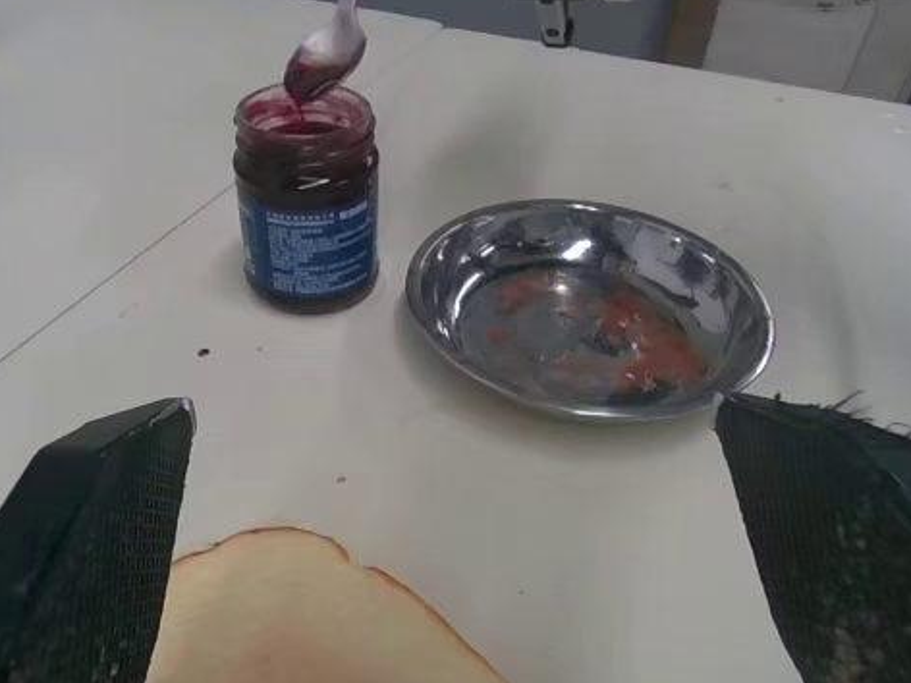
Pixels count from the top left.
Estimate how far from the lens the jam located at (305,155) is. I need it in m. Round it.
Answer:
The distance between the lens and the jam located at (305,155) is 0.27 metres.
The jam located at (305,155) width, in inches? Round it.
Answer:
The estimated width of the jam located at (305,155) is 2 inches.
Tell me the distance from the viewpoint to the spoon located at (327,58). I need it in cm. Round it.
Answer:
The distance from the camera to the spoon located at (327,58) is 28 centimetres.
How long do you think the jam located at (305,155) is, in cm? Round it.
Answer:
At its longest, the jam located at (305,155) measures roughly 8 centimetres.
